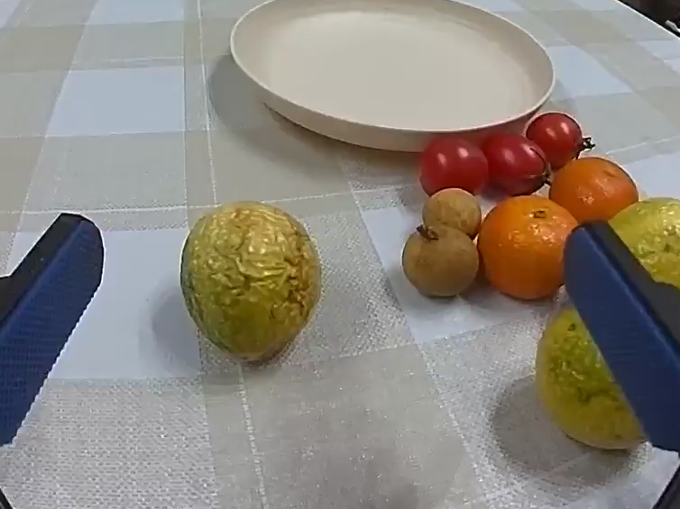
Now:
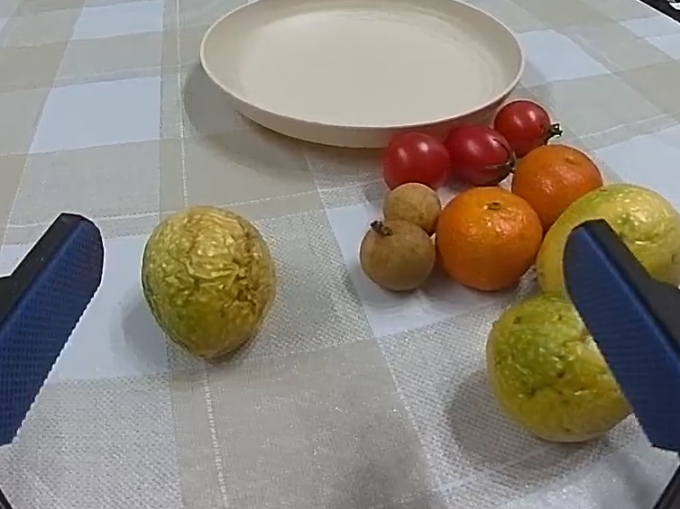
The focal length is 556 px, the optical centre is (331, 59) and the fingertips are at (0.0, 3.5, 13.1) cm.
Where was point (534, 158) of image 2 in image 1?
[572, 169]
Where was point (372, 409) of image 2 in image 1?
[415, 415]
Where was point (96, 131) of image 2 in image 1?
[107, 117]
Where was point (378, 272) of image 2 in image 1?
[422, 277]
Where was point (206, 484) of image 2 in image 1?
[245, 493]
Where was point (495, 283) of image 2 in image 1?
[537, 291]
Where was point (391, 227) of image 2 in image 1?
[437, 231]
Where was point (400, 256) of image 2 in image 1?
[446, 261]
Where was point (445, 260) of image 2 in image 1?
[487, 267]
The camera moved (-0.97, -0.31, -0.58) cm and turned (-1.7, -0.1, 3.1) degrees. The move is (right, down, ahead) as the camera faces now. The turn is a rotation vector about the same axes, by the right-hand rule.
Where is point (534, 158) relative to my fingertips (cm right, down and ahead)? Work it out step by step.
Match in image 1: (572, 169)
Lens distortion: too large to triangulate
Depth ≈ 25.1 cm
Right of the camera ≈ 9.7 cm
Down from the camera ≈ 4.7 cm
Offset = (right, down, depth) − fingertips = (9.7, 4.7, 25.1) − (0.0, 3.5, 13.1) = (9.7, 1.2, 12.0) cm
Is that point where the fingertips would close? no
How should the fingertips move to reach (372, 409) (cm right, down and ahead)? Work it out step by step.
Match in image 1: (415, 415)
Lens distortion: too large to triangulate
Depth ≈ 17.4 cm
Right of the camera ≈ 1.5 cm
Down from the camera ≈ 12.8 cm
Offset = (right, down, depth) − fingertips = (1.5, 12.8, 17.4) − (0.0, 3.5, 13.1) = (1.5, 9.3, 4.3) cm
Is that point where the fingertips would close? no
